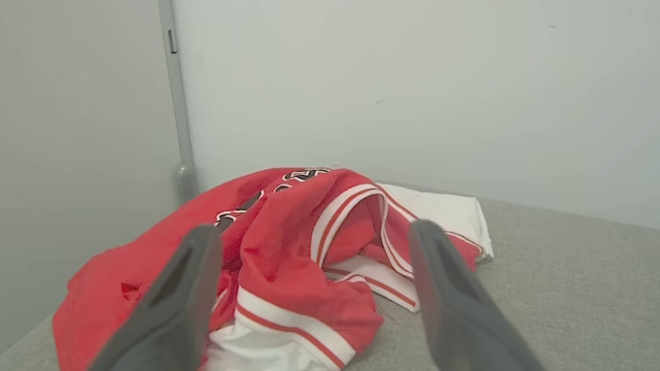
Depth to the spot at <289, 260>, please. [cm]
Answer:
The depth is 29.7 centimetres.
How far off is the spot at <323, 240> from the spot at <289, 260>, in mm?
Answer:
Best guess: 41 millimetres.
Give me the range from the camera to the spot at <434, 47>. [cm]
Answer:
It's roughly 64.2 centimetres from the lens.
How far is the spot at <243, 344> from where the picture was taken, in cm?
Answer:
The camera is 26.5 centimetres from the spot at <243, 344>.
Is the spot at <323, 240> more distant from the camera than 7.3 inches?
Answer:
yep
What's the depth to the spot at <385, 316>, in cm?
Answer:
Around 31.7 centimetres.
